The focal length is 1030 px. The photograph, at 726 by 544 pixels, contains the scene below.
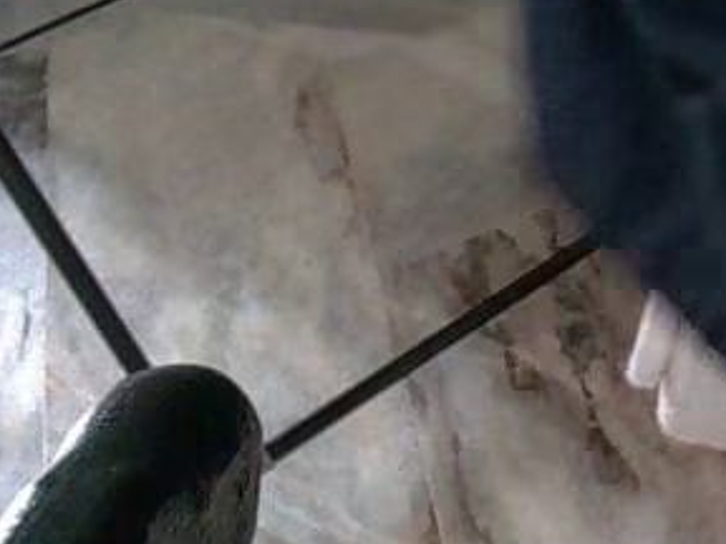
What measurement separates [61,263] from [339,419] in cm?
25.4

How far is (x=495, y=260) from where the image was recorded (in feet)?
3.116

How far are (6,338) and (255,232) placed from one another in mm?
239

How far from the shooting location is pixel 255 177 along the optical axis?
1.055 m

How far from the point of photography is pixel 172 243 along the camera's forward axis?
1.016 m

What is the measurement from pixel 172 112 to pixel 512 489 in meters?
0.564

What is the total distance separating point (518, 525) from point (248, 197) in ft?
1.426

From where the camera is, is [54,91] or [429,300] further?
[54,91]

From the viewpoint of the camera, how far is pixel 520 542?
0.777 meters

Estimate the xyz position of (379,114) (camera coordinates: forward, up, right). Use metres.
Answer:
(1.092, 0.162, 0.021)

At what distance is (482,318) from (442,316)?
0.040 m

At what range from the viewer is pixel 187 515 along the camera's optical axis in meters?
0.081

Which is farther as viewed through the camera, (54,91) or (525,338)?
(54,91)

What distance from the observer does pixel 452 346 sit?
35.29 inches

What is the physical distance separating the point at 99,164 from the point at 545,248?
461 millimetres

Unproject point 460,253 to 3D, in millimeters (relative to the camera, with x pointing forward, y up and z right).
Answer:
(960, 17, 93)

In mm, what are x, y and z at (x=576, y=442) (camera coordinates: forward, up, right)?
(823, -140, 176)

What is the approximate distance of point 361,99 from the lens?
1.109 meters

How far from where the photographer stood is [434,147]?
41.45 inches

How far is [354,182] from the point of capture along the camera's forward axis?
1.033m
